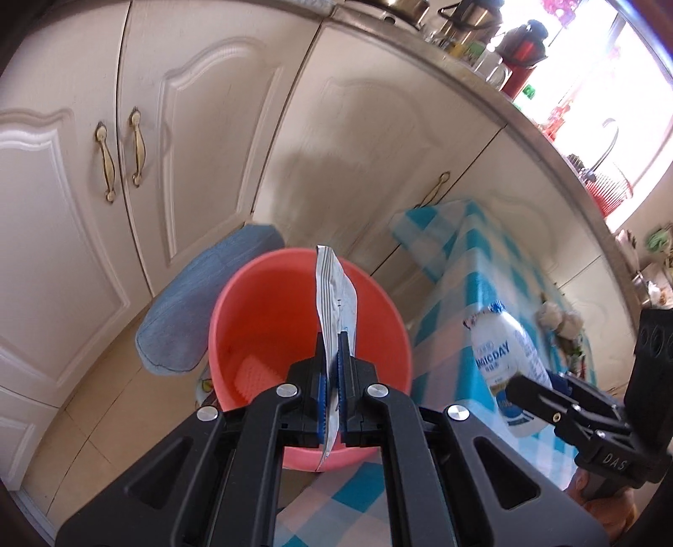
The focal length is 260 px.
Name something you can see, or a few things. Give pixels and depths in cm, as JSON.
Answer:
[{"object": "cabinet doors", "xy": [202, 139], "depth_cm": 37.1}, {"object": "wet-wipe packet", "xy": [336, 303], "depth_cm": 12.2}, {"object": "blue cloth", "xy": [202, 306], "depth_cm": 25.2}, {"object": "red plastic basin", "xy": [268, 324], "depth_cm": 39.0}]

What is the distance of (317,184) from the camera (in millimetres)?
627

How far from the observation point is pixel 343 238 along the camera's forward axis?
2.301 feet

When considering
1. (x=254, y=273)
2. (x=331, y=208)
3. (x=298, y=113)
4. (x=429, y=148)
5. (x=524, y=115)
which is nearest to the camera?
(x=254, y=273)

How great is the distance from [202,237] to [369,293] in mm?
508

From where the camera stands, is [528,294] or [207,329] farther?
[528,294]

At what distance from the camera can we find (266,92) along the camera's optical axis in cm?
42.1

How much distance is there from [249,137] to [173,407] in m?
0.679

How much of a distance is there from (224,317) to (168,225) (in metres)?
0.347

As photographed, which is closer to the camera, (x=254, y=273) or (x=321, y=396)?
(x=321, y=396)

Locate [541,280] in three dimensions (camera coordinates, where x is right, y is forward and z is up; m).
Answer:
(0.452, 0.426, -0.011)

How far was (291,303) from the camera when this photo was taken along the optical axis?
0.342 m

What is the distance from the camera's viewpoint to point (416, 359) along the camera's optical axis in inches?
12.09

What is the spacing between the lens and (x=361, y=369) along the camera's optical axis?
0.094m

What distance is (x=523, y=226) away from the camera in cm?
45.0

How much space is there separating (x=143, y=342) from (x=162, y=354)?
0.027 meters

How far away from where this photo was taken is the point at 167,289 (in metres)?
0.232

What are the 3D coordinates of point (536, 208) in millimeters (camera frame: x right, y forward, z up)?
(434, 410, 143)
